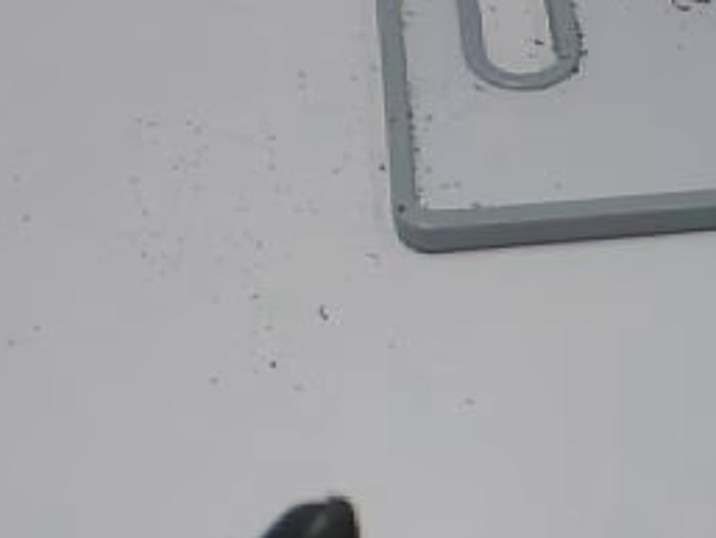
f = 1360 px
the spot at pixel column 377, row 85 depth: 46 cm
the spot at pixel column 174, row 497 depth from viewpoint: 38 cm
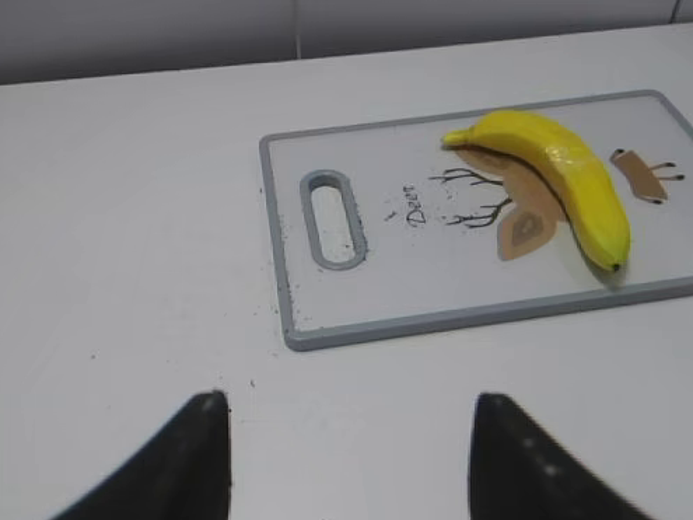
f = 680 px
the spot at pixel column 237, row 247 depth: 51 cm
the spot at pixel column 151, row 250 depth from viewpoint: 51 cm
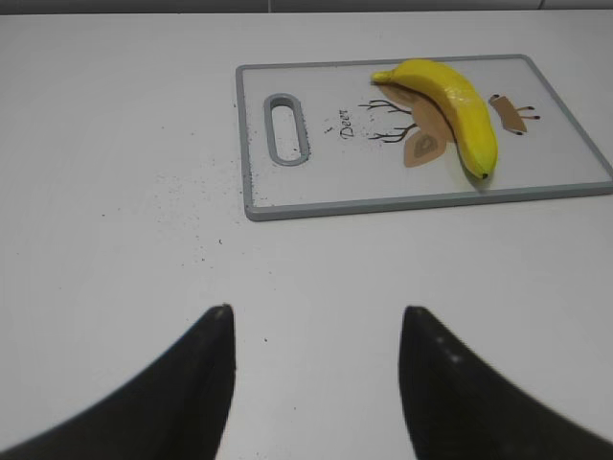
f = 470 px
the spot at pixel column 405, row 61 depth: 52 cm
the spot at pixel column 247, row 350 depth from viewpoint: 34 cm
